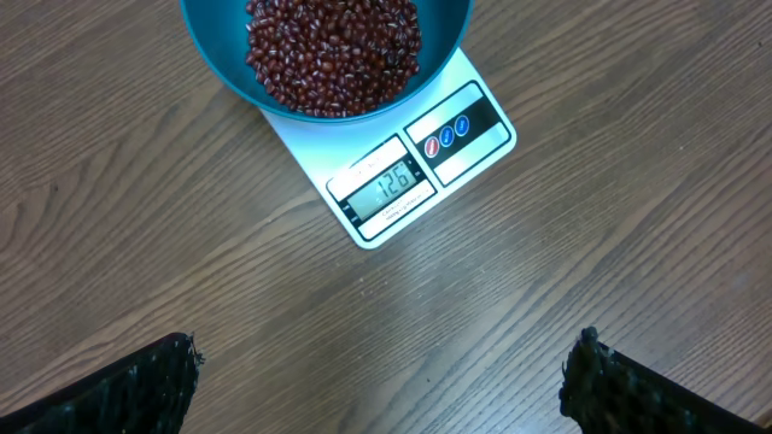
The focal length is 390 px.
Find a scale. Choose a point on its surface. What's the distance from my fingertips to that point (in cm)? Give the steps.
Where the fingertips would meet: at (383, 356), depth ≈ 9.5 cm
Scale: at (387, 163), depth ≈ 30.0 cm
Forward = object depth - fingertip depth = 30.0 - 9.5 = 20.5 cm
Right of the fingertips ≈ 0.1 cm
Down from the fingertips ≈ -7.5 cm
Straight-line distance = sqrt(forward^2 + right^2 + down^2) = sqrt(20.5^2 + 0.1^2 + (-7.5)^2) = 21.8 cm
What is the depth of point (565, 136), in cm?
32.3
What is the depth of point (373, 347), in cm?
31.4
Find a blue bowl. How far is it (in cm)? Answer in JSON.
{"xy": [215, 17], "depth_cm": 24.4}
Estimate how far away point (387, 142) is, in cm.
29.9
